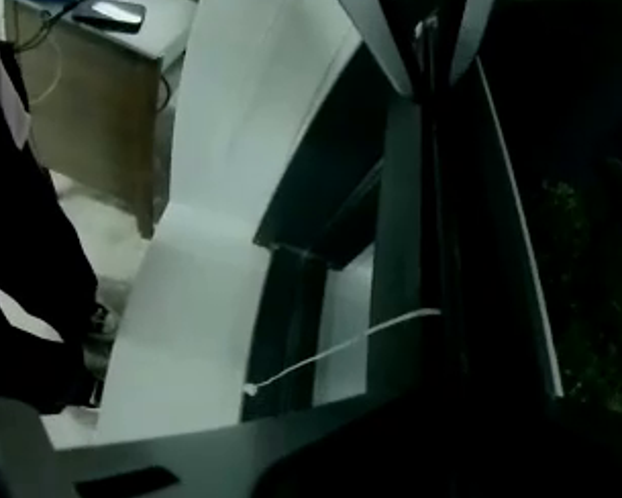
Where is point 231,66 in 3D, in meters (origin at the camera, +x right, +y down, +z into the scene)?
(-0.144, -0.281, 0.480)

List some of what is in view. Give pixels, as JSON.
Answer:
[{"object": "rail", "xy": [435, 247]}, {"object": "desk", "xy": [78, 62]}]

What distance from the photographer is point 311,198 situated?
0.701 meters

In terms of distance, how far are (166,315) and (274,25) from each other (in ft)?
2.173

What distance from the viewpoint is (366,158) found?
0.547 m

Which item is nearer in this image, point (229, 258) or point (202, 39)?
point (202, 39)

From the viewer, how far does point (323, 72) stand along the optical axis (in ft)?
1.479

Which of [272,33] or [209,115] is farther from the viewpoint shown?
[209,115]

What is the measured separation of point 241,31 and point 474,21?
0.387 m

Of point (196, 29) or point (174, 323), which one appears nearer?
point (196, 29)

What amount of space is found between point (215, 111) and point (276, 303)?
49.3 cm

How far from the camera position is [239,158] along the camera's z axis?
0.668m

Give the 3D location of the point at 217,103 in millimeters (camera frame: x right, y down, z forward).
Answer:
(-179, -250, 553)

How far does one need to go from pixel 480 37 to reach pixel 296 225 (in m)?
0.682

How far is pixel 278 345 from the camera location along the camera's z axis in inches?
32.35

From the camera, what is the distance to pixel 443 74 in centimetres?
18.0

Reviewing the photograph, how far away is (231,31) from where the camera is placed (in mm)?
426

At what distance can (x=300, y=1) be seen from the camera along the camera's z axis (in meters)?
0.363
